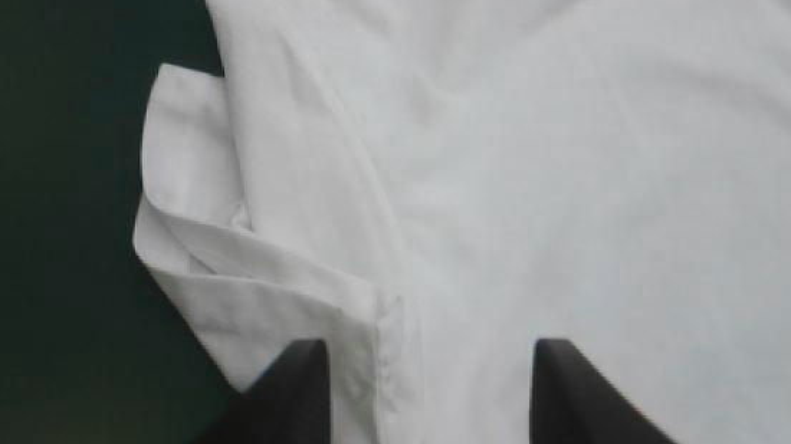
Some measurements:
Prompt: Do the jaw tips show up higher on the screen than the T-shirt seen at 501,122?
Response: No

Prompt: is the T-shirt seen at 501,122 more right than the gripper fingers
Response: Yes

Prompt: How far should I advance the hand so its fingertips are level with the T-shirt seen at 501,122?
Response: About 0.193 m

